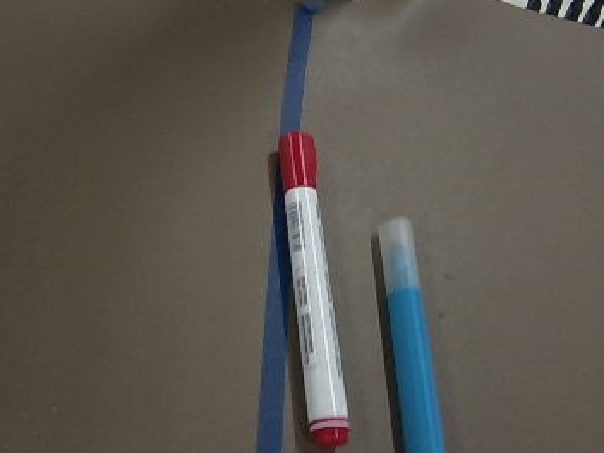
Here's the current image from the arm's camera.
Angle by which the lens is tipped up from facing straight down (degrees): 34
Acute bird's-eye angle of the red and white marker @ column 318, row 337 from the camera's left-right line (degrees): 84
